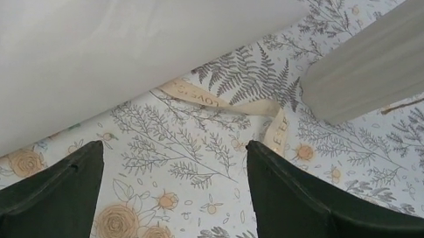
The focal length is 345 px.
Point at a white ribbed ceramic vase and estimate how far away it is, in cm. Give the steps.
Position in the image: (386, 59)
Edge pixels: (371, 24), (417, 94)
Size in the image = √((417 - 371)² + (94 - 24)²) = 84 px
Physical size ≈ 7.6 cm
Depth = focal length · physical size / size in the image = 345 · 7.6 / 84 = 31.2 cm
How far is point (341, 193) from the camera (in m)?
0.089
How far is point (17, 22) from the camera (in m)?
0.295
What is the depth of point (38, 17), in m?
0.297
